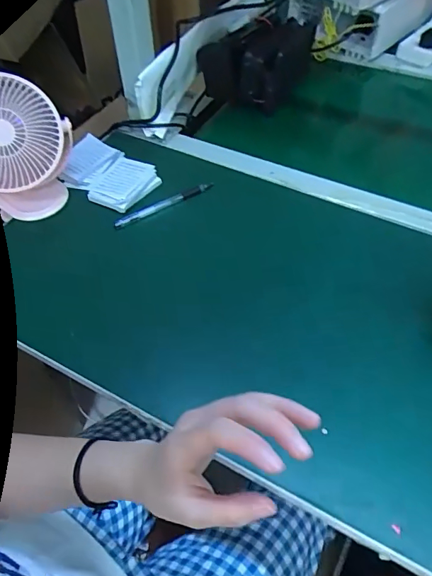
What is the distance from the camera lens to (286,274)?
0.698 meters

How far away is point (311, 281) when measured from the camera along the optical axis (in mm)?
687

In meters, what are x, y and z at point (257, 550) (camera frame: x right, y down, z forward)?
(0.051, 0.321, 0.557)

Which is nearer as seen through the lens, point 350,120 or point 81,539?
point 81,539

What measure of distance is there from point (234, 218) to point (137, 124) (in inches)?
9.34

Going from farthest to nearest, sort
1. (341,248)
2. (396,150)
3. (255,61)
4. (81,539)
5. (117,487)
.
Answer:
(396,150), (255,61), (341,248), (81,539), (117,487)

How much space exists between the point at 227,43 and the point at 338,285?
509 millimetres

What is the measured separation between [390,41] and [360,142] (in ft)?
0.858

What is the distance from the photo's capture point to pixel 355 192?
0.669m

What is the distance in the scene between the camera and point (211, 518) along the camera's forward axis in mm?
287

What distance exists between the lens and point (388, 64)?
96.0cm

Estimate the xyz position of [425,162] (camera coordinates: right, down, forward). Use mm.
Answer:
(533, -319, 1158)

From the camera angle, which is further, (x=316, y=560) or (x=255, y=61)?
(x=255, y=61)

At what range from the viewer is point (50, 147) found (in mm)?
630

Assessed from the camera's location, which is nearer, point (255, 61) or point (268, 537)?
point (268, 537)

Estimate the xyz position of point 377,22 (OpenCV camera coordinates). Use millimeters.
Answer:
(312, -512, 879)

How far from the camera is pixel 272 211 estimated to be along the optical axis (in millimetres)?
702

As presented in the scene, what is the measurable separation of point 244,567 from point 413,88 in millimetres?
964

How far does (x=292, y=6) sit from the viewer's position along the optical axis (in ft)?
3.207

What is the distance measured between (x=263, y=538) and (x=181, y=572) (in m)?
0.107

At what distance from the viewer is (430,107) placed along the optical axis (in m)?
1.014

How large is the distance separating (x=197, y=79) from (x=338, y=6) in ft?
0.978

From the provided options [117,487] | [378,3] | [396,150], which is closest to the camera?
[117,487]
